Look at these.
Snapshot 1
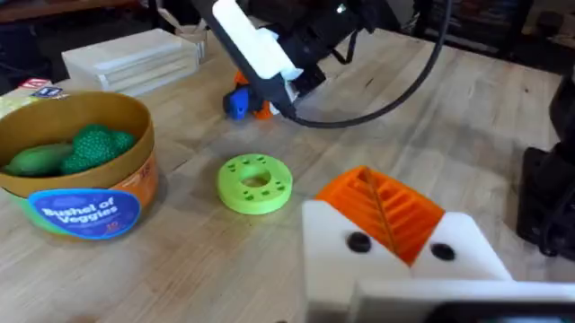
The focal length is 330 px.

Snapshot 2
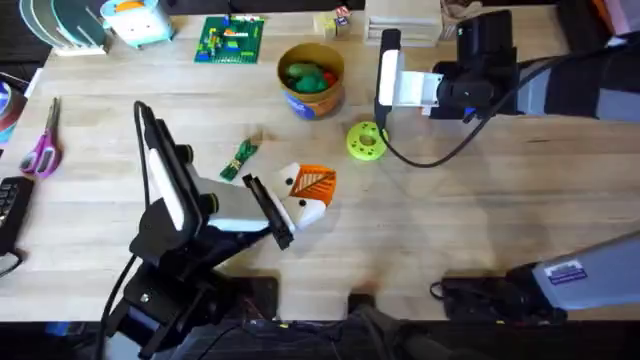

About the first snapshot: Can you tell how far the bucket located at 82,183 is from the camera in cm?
about 26.1 cm

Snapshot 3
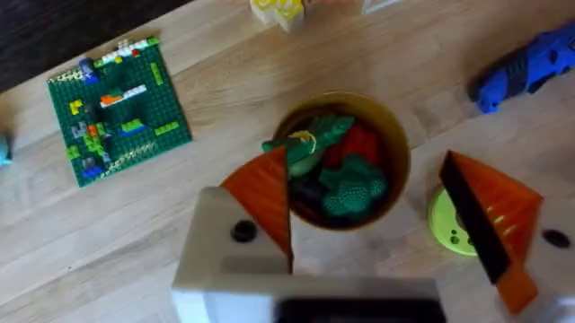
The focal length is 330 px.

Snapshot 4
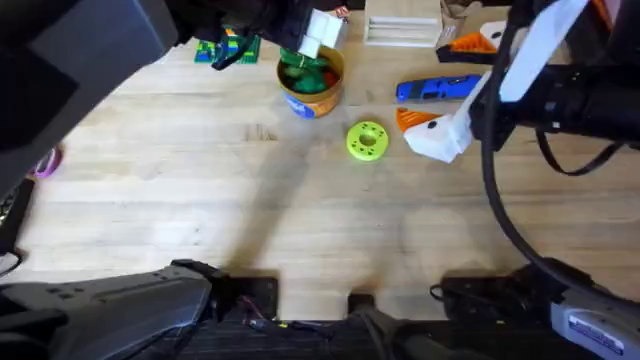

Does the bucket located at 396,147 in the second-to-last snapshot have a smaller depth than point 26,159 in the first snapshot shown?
no

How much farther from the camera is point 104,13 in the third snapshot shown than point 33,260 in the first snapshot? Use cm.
113.9 cm

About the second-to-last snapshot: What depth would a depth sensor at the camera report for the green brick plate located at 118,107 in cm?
about 46.1 cm

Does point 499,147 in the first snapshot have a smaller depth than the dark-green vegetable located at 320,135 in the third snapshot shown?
no

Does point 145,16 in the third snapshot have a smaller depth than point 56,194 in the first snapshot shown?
no

